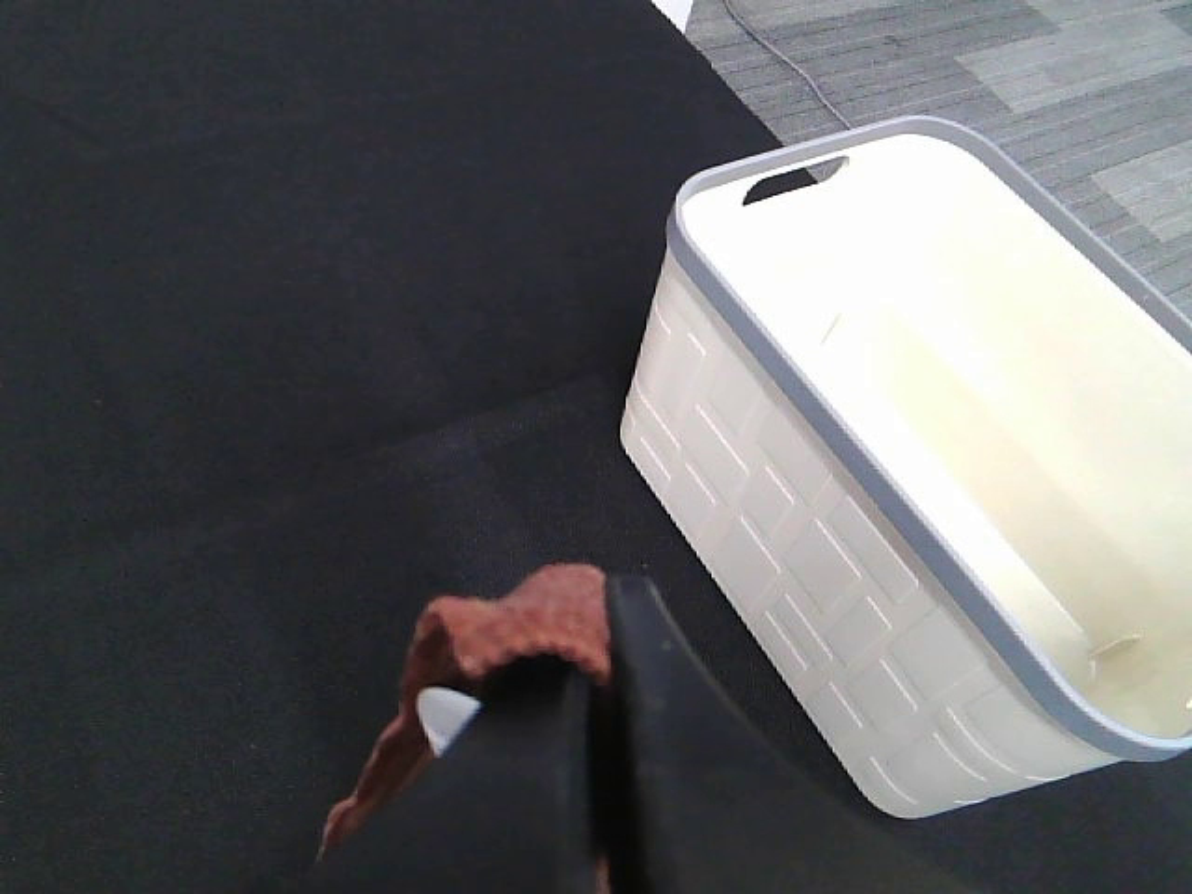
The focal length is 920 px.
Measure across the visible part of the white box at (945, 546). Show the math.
Actual span ~ 38.6 cm
Opposite edges: (847, 133), (1004, 793)
Apparent span = sqrt((1004 - 847)**2 + (793 - 133)**2) = 678 px
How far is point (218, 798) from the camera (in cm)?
47.9
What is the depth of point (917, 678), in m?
0.459
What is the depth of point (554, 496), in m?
0.622
